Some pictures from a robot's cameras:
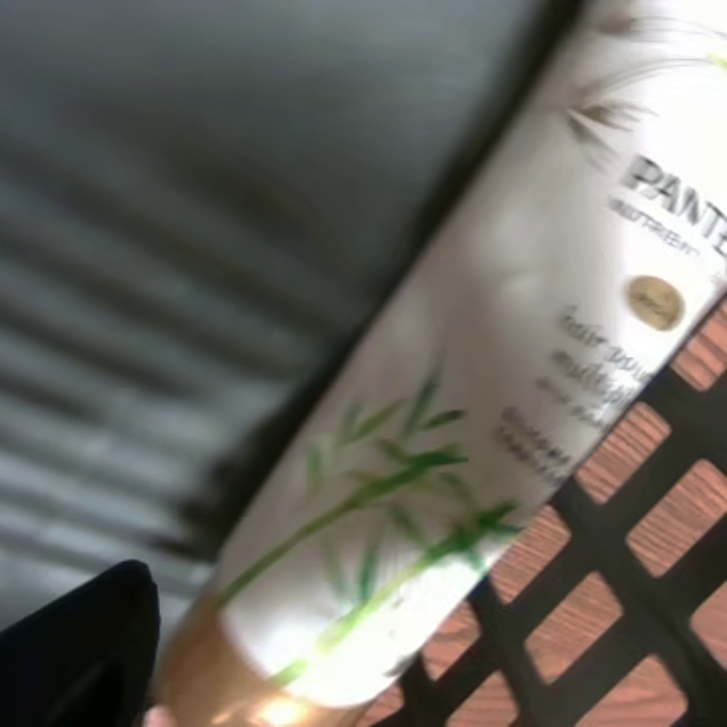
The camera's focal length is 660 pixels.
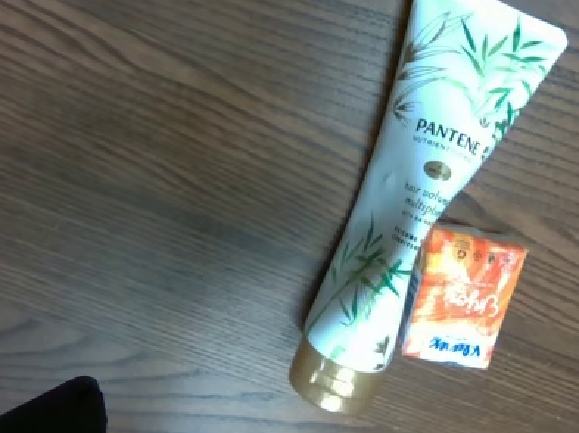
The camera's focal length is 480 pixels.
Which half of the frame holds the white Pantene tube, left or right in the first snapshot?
right

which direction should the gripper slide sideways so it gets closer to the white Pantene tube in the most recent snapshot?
right

